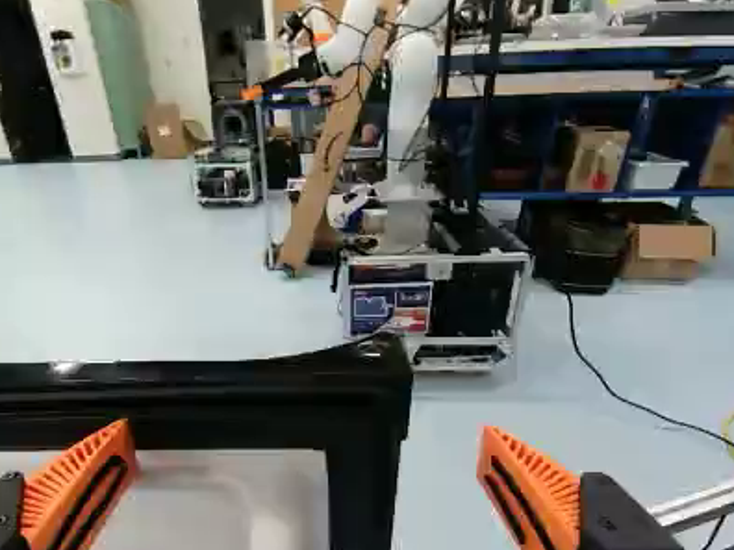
(1) What depth would a depth sensor at the camera report for point (184, 13) in m? Just the number.
Solution: 6.28
(2) Point (627, 376) nearer to the lens than point (712, 71)? Return a boolean.
Solution: true
(3) Depth estimate for point (80, 191), please. Answer in m. Just the number.
Solution: 4.33
(4) So how far away from us is point (63, 58) in this picture in m? Just the number.
Solution: 5.57
